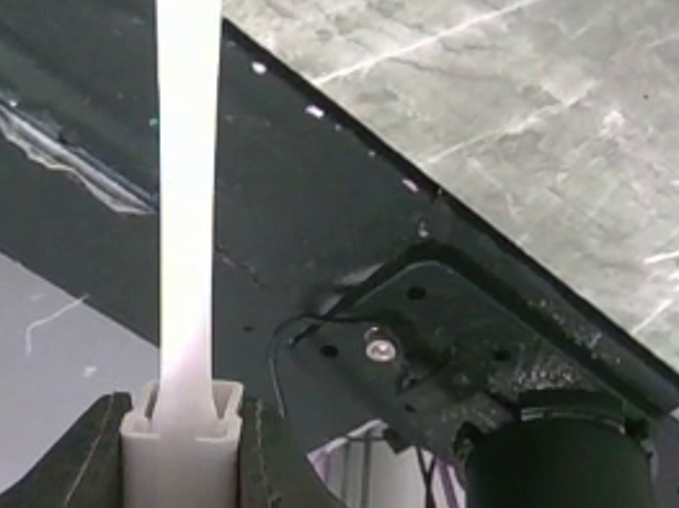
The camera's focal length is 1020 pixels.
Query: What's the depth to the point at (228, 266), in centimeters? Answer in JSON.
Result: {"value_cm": 32.9}
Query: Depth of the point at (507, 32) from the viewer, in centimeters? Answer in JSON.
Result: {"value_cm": 27.2}
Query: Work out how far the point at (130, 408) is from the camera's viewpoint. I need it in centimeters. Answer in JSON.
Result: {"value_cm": 13.2}
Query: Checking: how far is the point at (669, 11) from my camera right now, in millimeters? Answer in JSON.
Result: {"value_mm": 266}
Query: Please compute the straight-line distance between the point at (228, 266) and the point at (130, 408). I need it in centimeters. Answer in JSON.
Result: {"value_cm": 19.8}
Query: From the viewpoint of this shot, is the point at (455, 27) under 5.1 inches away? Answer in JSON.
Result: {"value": false}
